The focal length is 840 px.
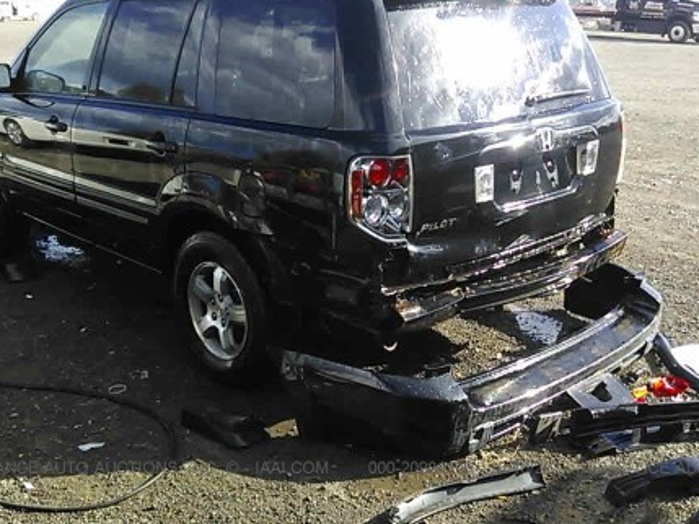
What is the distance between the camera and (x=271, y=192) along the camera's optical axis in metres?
3.91

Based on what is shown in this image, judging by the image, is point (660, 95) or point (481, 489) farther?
point (660, 95)

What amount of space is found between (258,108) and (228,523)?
6.25ft

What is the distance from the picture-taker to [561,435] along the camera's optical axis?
13.1 ft

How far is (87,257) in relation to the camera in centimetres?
673

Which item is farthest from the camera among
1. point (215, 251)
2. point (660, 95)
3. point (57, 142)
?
point (660, 95)

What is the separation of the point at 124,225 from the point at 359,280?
1.93 m

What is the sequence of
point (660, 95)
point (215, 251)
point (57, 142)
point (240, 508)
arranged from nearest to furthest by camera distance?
point (240, 508)
point (215, 251)
point (57, 142)
point (660, 95)

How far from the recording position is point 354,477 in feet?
12.3

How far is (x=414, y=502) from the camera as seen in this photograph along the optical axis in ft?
11.2

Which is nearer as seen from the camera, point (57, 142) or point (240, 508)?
point (240, 508)

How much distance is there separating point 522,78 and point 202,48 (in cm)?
165

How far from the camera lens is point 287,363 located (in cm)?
388

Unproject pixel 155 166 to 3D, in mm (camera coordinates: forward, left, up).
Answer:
(4573, 1047, 514)

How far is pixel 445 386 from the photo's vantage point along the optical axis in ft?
11.8

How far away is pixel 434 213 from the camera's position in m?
3.69

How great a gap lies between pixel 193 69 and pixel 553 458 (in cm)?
266

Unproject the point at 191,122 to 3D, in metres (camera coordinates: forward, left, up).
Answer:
(4.33, 0.81, 0.71)

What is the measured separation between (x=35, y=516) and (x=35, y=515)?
0.01m

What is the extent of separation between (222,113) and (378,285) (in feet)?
4.22

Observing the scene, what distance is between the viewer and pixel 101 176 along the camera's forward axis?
5.06m

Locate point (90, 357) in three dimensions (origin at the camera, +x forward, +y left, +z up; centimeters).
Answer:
(496, 152, -56)

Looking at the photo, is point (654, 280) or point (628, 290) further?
point (654, 280)
